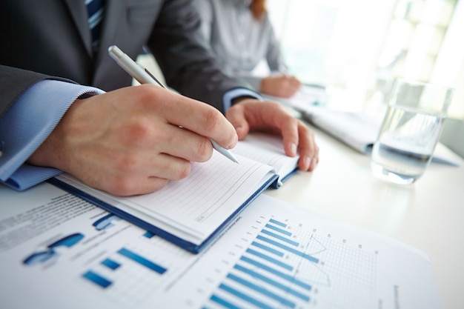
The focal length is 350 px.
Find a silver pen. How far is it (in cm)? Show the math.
Pixel: (151, 79)
Endpoints: (110, 47), (237, 162)
Size in the image = sqrt((237 - 110)^2 + (162 - 47)^2) = 171 px
Real size: about 14.5 cm
Distance = focal length * real size / size in the image = 350 * 14.5 / 171 = 29.7 cm
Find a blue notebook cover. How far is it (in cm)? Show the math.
Pixel: (157, 230)
Endpoints: (48, 181), (275, 185)
Size in the image = sqrt((275 - 48)^2 + (185 - 181)^2) = 227 px
Real size: about 16.3 cm
Distance = focal length * real size / size in the image = 350 * 16.3 / 227 = 25.1 cm
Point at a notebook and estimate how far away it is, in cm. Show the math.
Pixel: (198, 193)
Endpoints: (51, 182), (296, 167)
Size in the image = sqrt((296 - 51)^2 + (182 - 167)^2) = 245 px
Real size: about 19.6 cm
Distance = focal length * real size / size in the image = 350 * 19.6 / 245 = 28.0 cm
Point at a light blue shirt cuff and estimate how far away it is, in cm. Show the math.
Pixel: (238, 95)
Endpoints: (222, 100), (259, 93)
Size in the image = sqrt((259 - 222)^2 + (100 - 93)^2) = 38 px
Real size: about 5.9 cm
Distance = focal length * real size / size in the image = 350 * 5.9 / 38 = 54.3 cm
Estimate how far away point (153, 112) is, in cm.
26.9
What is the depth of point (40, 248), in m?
0.217
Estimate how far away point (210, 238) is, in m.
0.245
